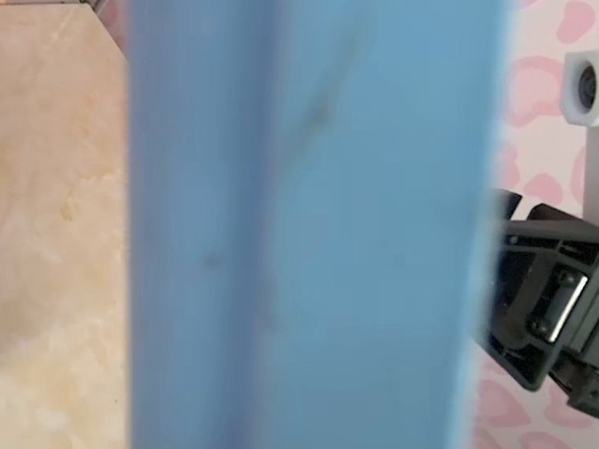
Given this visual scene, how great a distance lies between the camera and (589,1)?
57.3 cm

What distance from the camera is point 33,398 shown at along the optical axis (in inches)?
15.02

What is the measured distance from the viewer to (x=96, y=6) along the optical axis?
0.722m

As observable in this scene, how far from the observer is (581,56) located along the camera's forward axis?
10.71 inches

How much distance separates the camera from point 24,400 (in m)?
0.375

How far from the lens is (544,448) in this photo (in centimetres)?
73.4

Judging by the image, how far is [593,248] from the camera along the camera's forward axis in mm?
238

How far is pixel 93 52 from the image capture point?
64.3cm

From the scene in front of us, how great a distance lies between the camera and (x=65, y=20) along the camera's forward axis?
0.630 meters

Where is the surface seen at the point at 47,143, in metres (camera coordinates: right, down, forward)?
(-0.260, -0.077, 0.512)
